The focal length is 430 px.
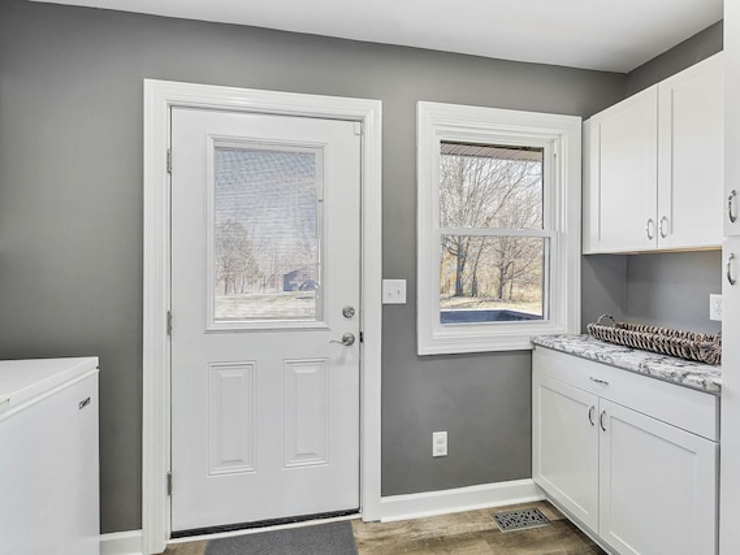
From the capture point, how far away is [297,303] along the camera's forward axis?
7.05ft

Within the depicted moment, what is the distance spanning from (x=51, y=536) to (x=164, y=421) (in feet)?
1.93

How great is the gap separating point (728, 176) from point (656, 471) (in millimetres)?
1084

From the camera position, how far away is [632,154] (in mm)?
2083

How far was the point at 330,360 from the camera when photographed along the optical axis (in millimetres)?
2180

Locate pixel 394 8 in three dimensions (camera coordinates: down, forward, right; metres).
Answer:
(-1.18, 1.90, 0.11)

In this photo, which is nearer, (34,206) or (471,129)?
(34,206)

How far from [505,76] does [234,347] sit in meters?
2.00

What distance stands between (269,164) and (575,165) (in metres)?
1.66

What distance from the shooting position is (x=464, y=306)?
2.36 meters

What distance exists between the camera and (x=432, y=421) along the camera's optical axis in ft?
7.45

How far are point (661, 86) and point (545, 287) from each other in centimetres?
110

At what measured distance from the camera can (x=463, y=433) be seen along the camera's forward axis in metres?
2.32

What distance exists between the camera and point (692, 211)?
1.81 meters

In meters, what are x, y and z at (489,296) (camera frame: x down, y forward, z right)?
(0.11, 2.39, 0.66)

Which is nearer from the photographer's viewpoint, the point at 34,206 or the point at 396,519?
the point at 34,206

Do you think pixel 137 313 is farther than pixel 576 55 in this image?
No

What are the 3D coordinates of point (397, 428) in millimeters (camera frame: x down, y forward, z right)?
(773, 2224, 140)

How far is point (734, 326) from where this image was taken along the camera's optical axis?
1.38 meters

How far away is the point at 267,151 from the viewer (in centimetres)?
210

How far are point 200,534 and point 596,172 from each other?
2.69 metres
